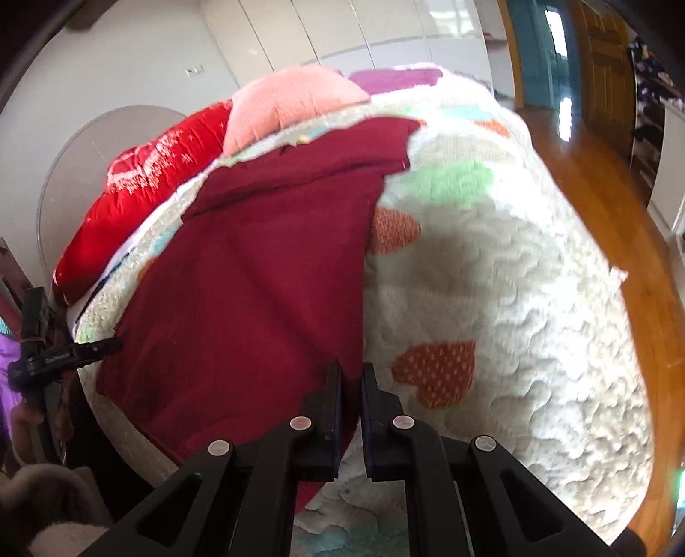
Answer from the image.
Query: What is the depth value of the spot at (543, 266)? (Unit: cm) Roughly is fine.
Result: Close to 14 cm.
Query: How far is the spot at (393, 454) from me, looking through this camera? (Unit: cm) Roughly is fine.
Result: I'd say 7 cm.
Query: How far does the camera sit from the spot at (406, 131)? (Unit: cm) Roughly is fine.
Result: Around 27 cm.
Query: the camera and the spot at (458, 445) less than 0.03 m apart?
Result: No.
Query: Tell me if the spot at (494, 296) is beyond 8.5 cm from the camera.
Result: Yes.
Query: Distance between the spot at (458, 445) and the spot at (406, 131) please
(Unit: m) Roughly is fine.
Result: Best guess: 0.33 m.
